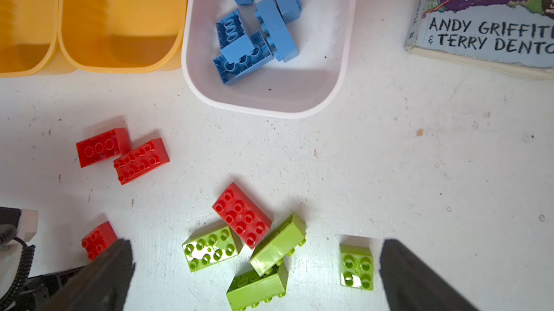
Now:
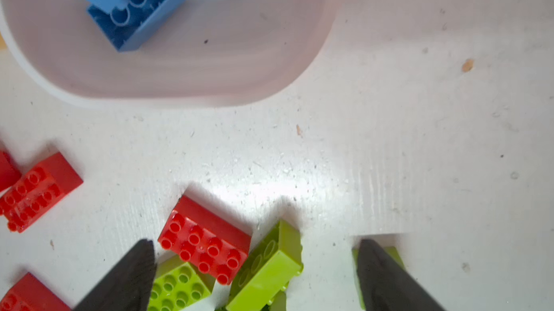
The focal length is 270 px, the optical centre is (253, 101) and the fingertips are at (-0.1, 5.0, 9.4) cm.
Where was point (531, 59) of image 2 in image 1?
[457, 136]
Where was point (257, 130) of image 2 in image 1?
[289, 147]
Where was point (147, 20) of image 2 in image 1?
[242, 72]
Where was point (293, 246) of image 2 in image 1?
[301, 226]
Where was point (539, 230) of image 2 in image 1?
[466, 253]
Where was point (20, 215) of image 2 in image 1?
[129, 171]
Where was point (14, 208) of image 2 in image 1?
[126, 166]
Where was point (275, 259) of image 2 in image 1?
[289, 229]
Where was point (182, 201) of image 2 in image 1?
[232, 185]
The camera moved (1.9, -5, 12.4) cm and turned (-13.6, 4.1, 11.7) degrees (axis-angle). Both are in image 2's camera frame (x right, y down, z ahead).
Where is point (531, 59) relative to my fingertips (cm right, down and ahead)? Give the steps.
In image 1: (457, 136)
Lens distortion: small
Without the rotation = (457, 136) rotated by (13.6, -4.1, -11.7) degrees = (427, 33)
Shift in x = 427 - 531 = -104 px
Pixels from centre = 427 - 253 = 174 px
Depth = (focal length * move right - pixels from centre * move ahead) / shift = (270 * 1.9 - 174 * 12.4) / (-104) = (513 - 2157.6) / (-104) = -1644.6 / (-104) = 15.8 cm
Right of the camera: about 16.4 cm
Down from the camera: about -2.3 cm
Offset = (right, down, depth) - fingertips = (16.4, -2.3, 15.8) - (-0.1, 5.0, 9.4) = (16.5, -7.3, 6.4) cm
If I closed now, would that point be between the fingertips? no
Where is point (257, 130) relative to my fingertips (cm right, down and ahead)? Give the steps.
In image 1: (289, 147)
Lens distortion: small
Without the rotation = (289, 147) rotated by (13.6, -4.1, -11.7) degrees = (271, 77)
Shift in y = 77 - 130 = -53 px
Pixels from centre = 77 - 101 = -24 px
Depth = (focal length * move down - pixels from centre * move ahead) / shift = (270 * (-5) - (-24) * 12.4) / (-53) = (-1350 - (-297.6)) / (-53) = -1052.4 / (-53) = 19.9 cm
Right of the camera = (x - centre x) * depth / focal length = (257 - 253) * 19.9 / 270 = 0.3 cm
Down from the camera = (y - centre y) * depth / focal length = (130 - 101) * 19.9 / 270 = 2.1 cm
Offset = (right, down, depth) - fingertips = (0.3, 2.1, 19.9) - (-0.1, 5.0, 9.4) = (0.4, -2.9, 10.5) cm
If I closed now, would that point be between the fingertips? no
